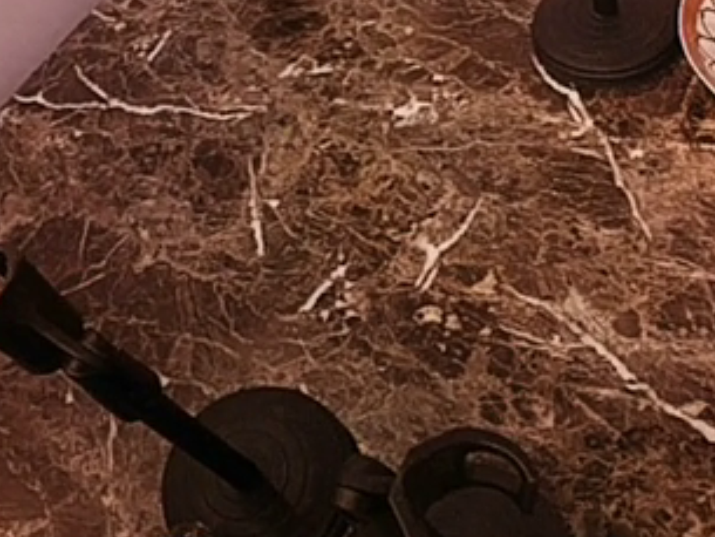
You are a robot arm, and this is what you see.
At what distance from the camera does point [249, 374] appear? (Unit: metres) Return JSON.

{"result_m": 0.471}

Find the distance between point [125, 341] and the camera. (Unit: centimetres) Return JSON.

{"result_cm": 51.0}

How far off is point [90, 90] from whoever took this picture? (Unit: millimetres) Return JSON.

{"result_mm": 675}

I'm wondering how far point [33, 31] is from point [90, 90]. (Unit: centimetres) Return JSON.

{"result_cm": 15.5}

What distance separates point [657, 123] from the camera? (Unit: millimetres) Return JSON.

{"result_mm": 474}

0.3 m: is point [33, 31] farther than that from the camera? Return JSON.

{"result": true}

